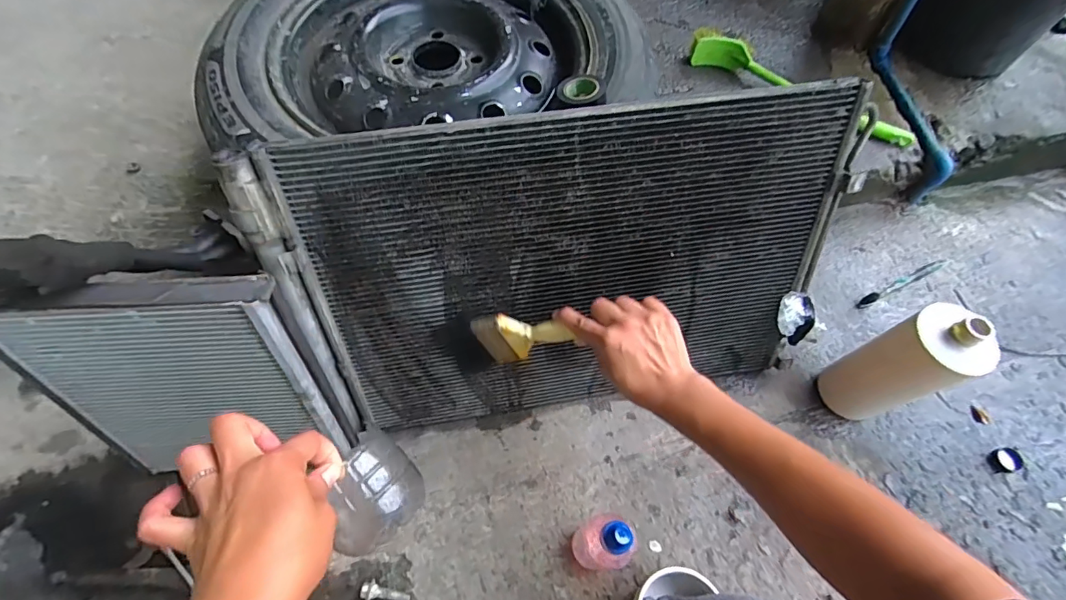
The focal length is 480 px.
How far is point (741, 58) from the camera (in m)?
0.768
